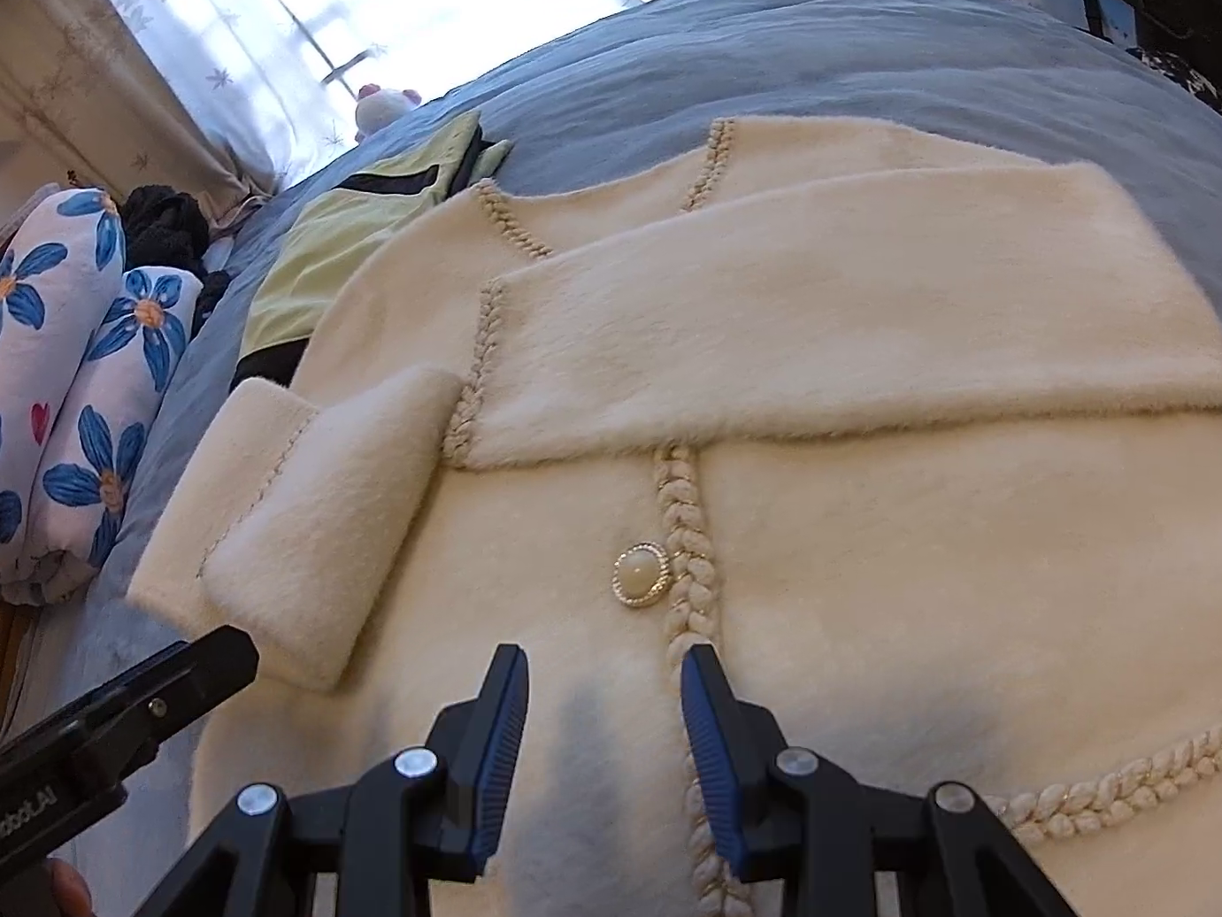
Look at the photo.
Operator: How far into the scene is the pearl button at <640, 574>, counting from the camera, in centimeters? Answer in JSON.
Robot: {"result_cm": 17.2}
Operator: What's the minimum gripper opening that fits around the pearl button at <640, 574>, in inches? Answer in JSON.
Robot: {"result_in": 0.8}
